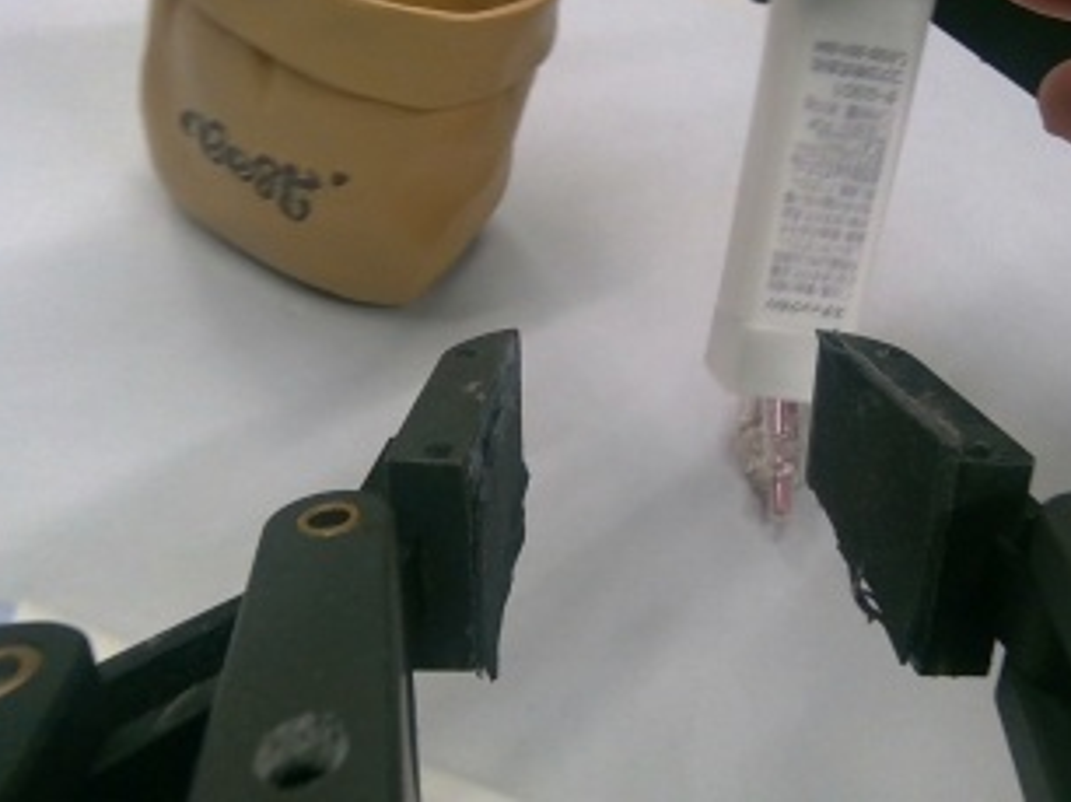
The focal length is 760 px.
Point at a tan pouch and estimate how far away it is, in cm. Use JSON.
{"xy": [341, 71], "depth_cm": 13.4}
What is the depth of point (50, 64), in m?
0.200
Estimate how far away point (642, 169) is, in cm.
25.5
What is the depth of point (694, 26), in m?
0.333
